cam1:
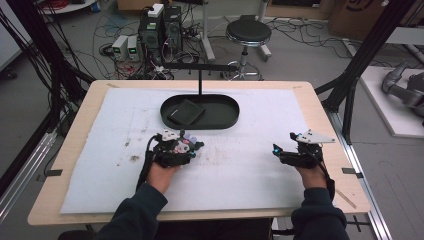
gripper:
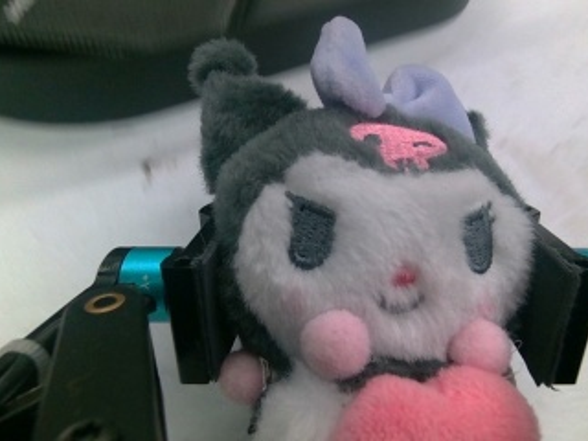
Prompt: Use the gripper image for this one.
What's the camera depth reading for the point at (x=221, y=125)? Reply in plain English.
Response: Depth: 90 mm.

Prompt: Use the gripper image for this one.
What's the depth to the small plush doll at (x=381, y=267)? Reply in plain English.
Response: I'd say 68 mm.

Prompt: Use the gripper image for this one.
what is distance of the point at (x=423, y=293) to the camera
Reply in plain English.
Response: I'd estimate 69 mm.

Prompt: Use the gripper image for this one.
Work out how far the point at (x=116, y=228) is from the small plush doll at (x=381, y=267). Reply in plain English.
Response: I'd say 102 mm.

